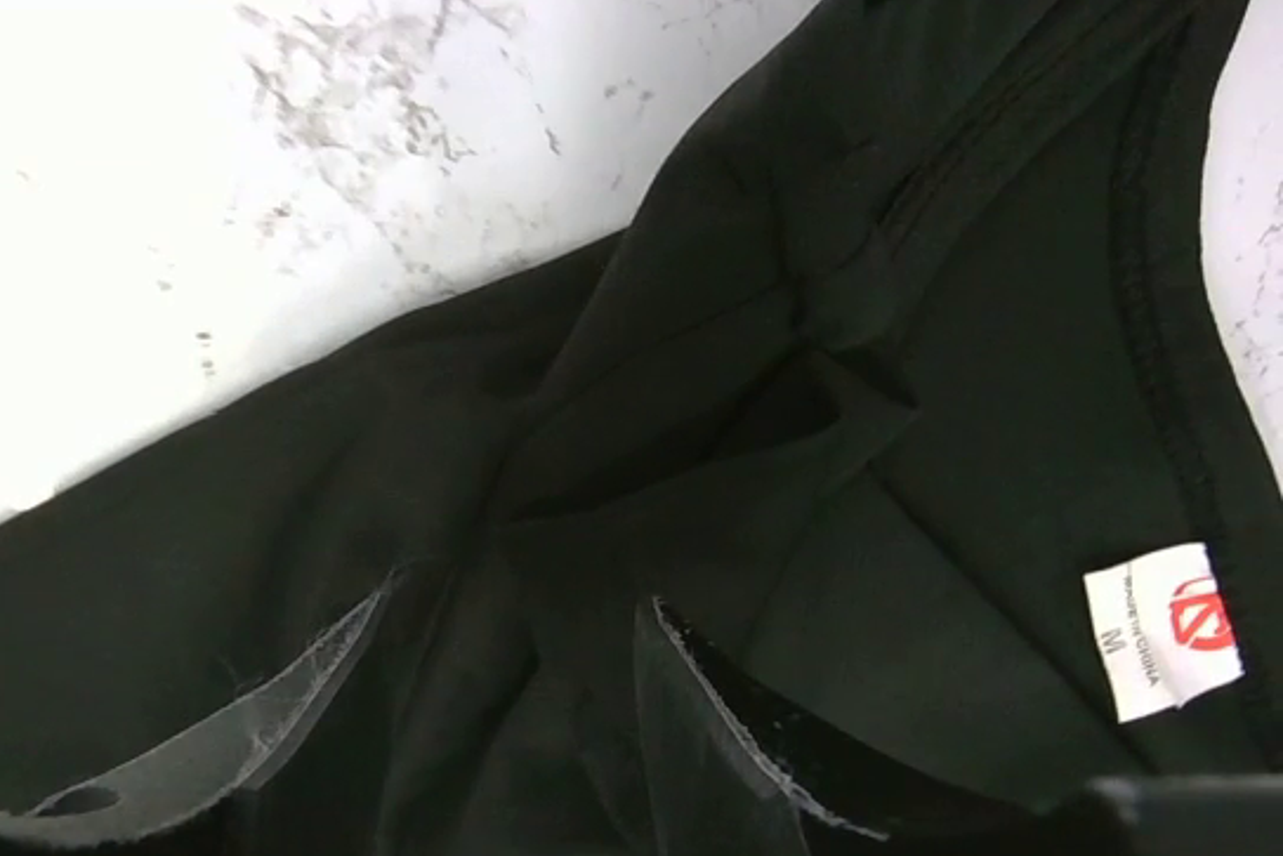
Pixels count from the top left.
The black cloth at (887, 378), when compared with the label in the photo, sits on the left.
Toward the black cloth at (887, 378), the label must move in the image in this vertical direction: up.
